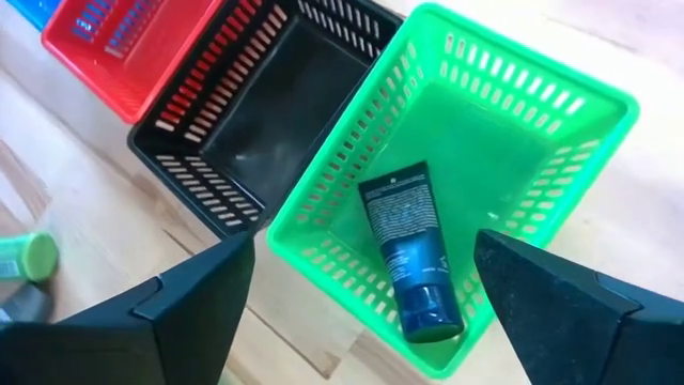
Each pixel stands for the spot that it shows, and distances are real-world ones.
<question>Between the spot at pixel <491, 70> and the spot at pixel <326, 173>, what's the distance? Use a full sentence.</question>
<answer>Measured in 3D, the distance from the spot at pixel <491, 70> to the spot at pixel <326, 173> is 102 mm.</answer>
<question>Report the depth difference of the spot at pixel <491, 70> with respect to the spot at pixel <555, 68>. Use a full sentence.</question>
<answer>Compared with the spot at pixel <555, 68>, the spot at pixel <491, 70> is farther from the lens by 27 mm.</answer>
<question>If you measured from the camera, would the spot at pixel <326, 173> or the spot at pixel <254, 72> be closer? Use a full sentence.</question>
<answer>Of the two, the spot at pixel <326, 173> and the spot at pixel <254, 72>, the one nearest the camera is the spot at pixel <326, 173>.</answer>
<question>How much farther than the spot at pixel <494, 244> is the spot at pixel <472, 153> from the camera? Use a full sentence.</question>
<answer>The front-to-back separation from the spot at pixel <494, 244> back to the spot at pixel <472, 153> is 116 mm.</answer>
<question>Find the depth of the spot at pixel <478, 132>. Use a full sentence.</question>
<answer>Seen from the camera, the spot at pixel <478, 132> lies at a depth of 212 mm.</answer>
